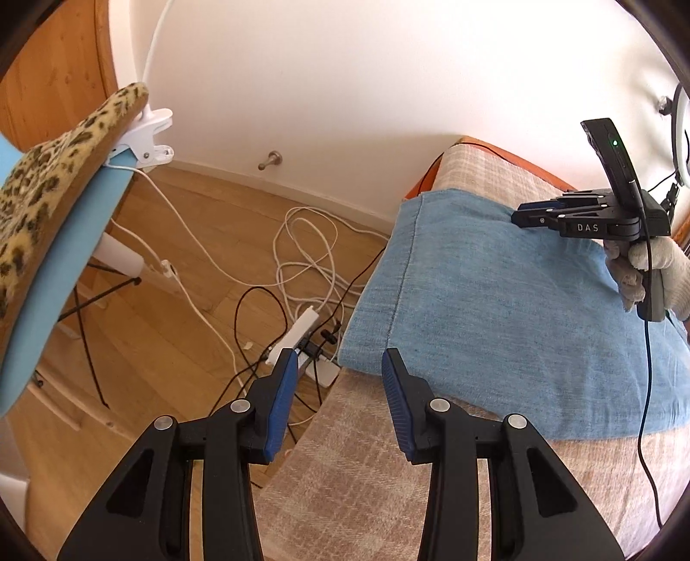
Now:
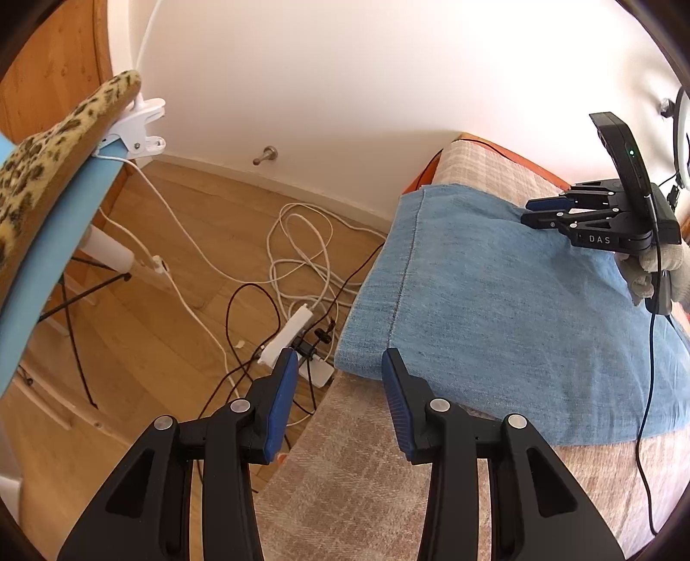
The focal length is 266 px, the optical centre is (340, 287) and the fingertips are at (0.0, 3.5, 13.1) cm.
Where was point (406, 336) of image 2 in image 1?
[403, 335]
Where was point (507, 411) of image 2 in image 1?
[500, 406]
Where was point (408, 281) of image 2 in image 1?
[406, 284]
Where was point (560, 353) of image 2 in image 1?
[553, 350]
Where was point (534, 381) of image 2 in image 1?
[526, 377]
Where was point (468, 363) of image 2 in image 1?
[462, 359]
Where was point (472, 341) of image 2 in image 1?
[466, 339]
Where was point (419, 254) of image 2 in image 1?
[417, 258]
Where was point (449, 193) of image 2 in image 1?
[447, 198]
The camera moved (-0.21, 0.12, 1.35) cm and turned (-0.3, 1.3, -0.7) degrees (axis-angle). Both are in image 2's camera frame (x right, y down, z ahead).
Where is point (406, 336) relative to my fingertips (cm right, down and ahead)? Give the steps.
Match in image 1: (403, 335)
Lens distortion: small
Without the rotation = (403, 335) rotated by (0.3, -1.3, 0.7) degrees = (396, 334)
Disparity in x = 396 - 406 = -10 px
Pixels from centre = 396 - 340 = 56 px
Depth = (focal length * move right - pixels from centre * move ahead) / disparity = (266 * (-0.21) - 56 * 1.35) / (-10) = (-55.86 - 75.6) / (-10) = -131.46 / (-10) = 13.1 cm
Right of the camera = (x - centre x) * depth / focal length = (406 - 340) * 13.1 / 266 = 3.3 cm
Down from the camera = (y - centre y) * depth / focal length = (336 - 287) * 13.1 / 266 = 2.4 cm
From the fingertips = (right, down, depth) - fingertips = (3.3, 2.4, 13.1) - (0.0, 3.5, 13.1) = (3.3, -1.1, 0.0) cm
Would the fingertips close on that exact spot? maybe
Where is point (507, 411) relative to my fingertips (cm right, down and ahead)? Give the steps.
Match in image 1: (500, 406)
Lens distortion: too large to triangulate
Depth: about 11.1 cm
Right of the camera: about 9.1 cm
Down from the camera: about 6.7 cm
From the fingertips = (right, down, depth) - fingertips = (9.1, 6.7, 11.1) - (0.0, 3.5, 13.1) = (9.1, 3.2, -2.0) cm
Would the fingertips close on that exact spot? no
